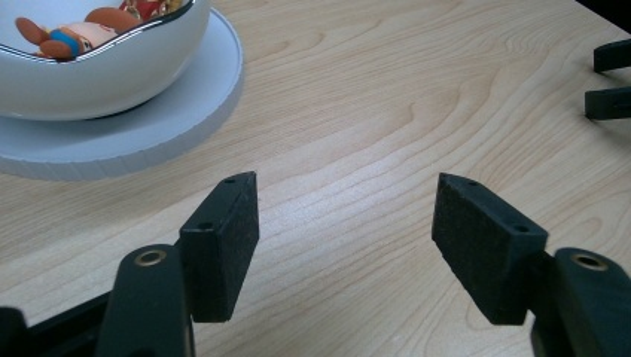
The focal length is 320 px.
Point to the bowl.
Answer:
[104,78]

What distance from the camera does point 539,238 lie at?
0.069 metres

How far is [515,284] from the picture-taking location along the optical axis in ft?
0.237

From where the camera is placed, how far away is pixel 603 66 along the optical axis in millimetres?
357

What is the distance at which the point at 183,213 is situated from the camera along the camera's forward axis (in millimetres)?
213

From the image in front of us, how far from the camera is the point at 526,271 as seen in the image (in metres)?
0.071
